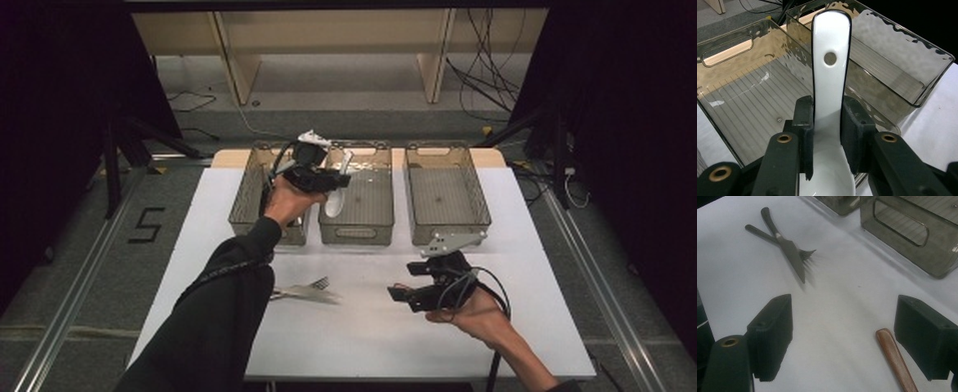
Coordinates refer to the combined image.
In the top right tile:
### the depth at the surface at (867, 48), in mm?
About 406 mm

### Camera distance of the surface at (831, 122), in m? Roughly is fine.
About 0.09 m

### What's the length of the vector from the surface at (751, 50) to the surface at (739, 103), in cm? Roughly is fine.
About 10 cm

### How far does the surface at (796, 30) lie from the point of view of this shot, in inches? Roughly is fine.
About 12 in

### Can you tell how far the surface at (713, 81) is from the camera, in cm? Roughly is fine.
About 27 cm

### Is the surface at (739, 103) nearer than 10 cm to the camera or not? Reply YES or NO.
NO

